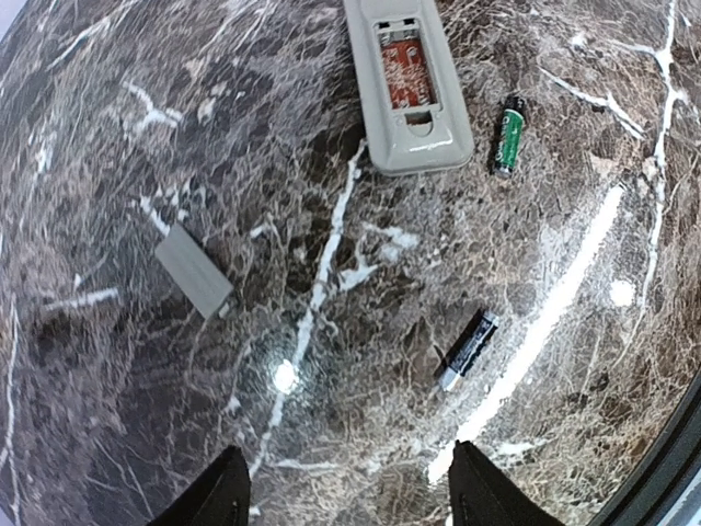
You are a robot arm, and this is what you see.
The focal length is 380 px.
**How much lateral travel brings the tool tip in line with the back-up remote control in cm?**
3.0 centimeters right

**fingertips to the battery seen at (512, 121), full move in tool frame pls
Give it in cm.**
8.0 centimeters right, 8.5 centimeters up, 11.4 centimeters forward

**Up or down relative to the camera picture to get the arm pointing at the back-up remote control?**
up

